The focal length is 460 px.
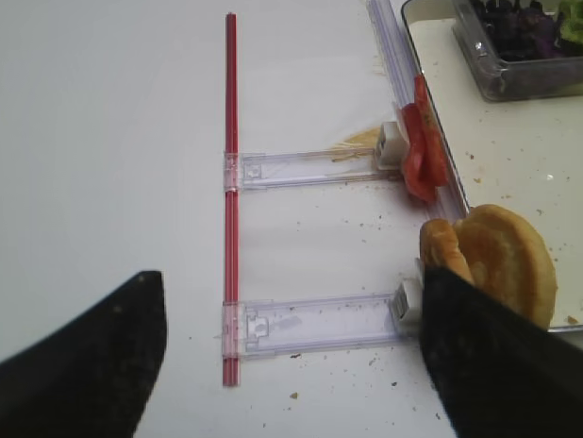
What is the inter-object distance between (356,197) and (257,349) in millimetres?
147

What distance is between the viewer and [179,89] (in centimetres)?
45.8

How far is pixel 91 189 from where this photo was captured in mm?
400

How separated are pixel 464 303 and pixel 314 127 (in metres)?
0.348

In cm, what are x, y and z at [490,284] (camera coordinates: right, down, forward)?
(11.5, 3.8, 27.1)

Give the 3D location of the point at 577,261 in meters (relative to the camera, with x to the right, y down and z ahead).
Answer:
(0.214, 0.032, 0.351)

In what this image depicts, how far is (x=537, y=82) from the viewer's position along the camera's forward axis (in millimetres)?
420

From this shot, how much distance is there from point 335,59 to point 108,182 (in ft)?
0.836

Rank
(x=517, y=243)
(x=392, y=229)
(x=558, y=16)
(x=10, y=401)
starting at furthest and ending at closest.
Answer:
1. (x=558, y=16)
2. (x=392, y=229)
3. (x=517, y=243)
4. (x=10, y=401)

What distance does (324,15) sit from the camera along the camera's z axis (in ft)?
1.678

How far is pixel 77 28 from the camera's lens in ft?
1.680

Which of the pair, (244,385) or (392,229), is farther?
(392,229)

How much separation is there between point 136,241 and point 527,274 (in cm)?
27.9

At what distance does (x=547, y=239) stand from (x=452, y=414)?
0.305m

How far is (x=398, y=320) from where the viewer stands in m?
0.323

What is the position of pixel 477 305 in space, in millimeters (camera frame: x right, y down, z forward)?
(38, 17, 95)

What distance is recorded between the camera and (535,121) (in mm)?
422

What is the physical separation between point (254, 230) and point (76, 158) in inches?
7.13

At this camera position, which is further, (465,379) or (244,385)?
(244,385)

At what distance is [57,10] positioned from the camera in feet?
1.736

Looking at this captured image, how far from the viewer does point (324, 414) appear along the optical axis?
306mm

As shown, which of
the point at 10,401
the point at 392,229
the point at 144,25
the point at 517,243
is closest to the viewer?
the point at 10,401

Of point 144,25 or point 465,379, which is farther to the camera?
point 144,25
